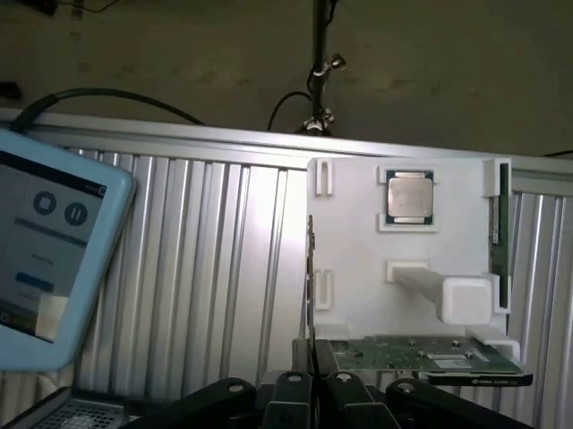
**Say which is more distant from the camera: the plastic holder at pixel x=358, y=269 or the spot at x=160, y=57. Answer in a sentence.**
The more distant is the spot at x=160, y=57.

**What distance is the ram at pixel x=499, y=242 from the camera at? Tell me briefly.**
Close to 13.0 inches.

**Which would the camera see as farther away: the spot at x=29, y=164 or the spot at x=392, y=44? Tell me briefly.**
Farther: the spot at x=392, y=44

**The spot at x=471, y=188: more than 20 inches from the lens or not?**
No

